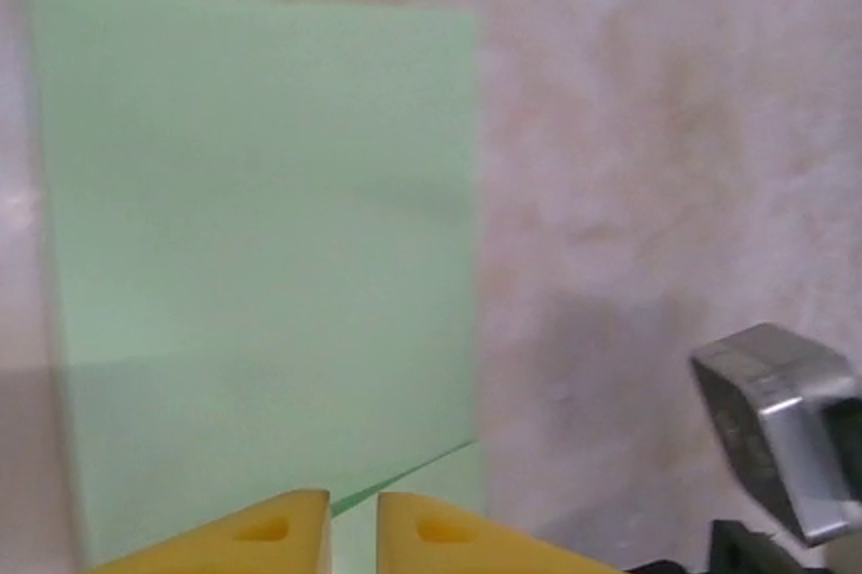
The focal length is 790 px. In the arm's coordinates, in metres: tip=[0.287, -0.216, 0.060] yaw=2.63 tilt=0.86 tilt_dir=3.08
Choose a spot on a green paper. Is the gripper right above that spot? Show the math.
Green paper: at (257, 161)
Where the gripper would land: (131, 426)
Offset right in the picture ≈ 0.026 m
Offset up in the picture ≈ 0.043 m
Picture right, in the arm's axes = (cos(yaw), sin(yaw)) = (cos(2.63), sin(2.63)) = (-0.872, 0.490)
Picture up, in the arm's axes = (-sin(yaw), cos(yaw)) = (-0.490, -0.872)
Move = offset right × picture right + offset up × picture up = 0.026 × (-0.872, 0.490) + 0.043 × (-0.490, -0.872) = (-0.044, -0.025) m
New position = tip + move = (0.287, -0.216) + (-0.044, -0.025) = (0.243, -0.241) m
Length of the move = √((-0.044)² + (-0.025)²) = 0.051 m
Lined up (within 0.02 m)? 0.051 ≥ 0.02, so no
